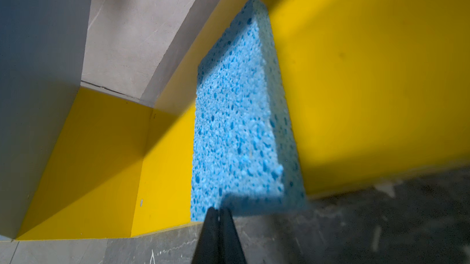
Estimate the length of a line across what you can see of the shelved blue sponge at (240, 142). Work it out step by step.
Physical size ~ 11.4 cm
Edge pixels: (227, 28), (249, 214)
Apparent size = sqrt((249 - 227)**2 + (214 - 28)**2) = 187 px
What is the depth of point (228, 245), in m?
0.068
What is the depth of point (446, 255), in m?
0.052
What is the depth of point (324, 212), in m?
0.080
